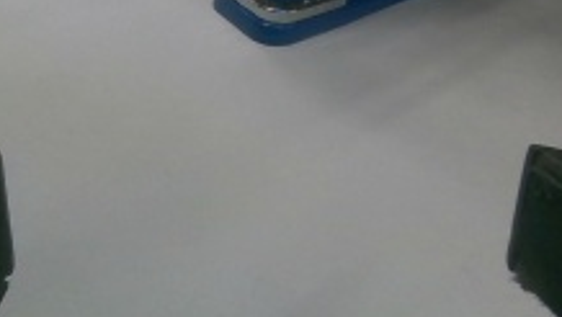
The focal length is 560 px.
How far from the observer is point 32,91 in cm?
22.7

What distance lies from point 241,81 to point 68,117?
0.253 feet

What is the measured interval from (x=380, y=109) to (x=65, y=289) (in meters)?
0.15

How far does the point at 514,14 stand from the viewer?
324 millimetres

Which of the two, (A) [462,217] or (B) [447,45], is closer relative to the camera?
(A) [462,217]

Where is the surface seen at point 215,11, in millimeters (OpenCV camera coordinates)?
(-35, -77, 290)

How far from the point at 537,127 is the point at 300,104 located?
0.327 ft

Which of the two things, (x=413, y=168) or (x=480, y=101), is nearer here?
(x=413, y=168)

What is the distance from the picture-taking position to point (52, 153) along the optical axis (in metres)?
0.20

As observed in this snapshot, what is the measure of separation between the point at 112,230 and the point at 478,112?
6.43 inches

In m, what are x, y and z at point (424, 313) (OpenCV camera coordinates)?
(0.042, 0.047, 0.178)

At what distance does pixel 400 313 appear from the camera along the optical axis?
0.18 metres

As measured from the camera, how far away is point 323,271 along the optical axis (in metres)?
0.18

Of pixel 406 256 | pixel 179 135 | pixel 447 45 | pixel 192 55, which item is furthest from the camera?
pixel 447 45

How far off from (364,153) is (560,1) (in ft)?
0.63

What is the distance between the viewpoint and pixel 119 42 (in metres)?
0.26

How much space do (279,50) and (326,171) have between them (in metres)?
0.08

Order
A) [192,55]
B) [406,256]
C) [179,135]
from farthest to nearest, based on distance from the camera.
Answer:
[192,55], [179,135], [406,256]

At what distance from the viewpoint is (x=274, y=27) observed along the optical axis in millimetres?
269

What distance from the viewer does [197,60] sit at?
0.843 feet

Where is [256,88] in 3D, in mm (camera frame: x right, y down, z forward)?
(-12, -31, 247)

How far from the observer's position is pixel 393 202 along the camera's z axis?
0.21 m
